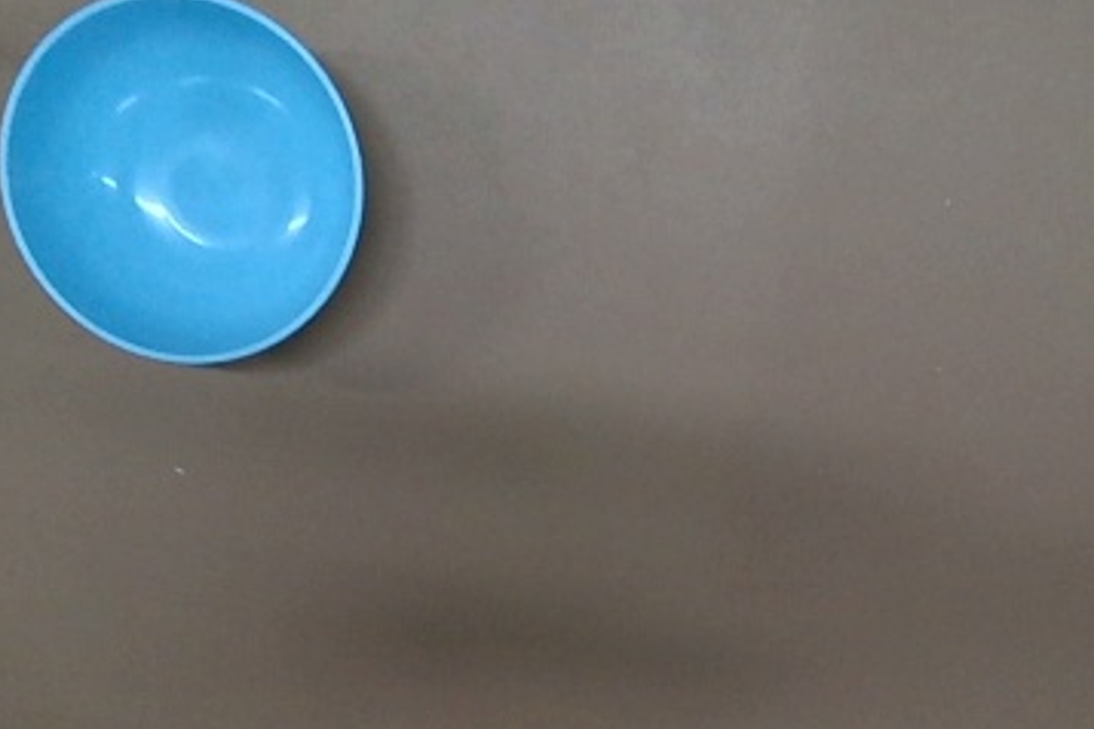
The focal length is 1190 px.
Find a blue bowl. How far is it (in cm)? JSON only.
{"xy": [182, 160], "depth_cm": 47.2}
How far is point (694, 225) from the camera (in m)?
0.490
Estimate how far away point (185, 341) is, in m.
0.466
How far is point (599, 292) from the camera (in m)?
0.497
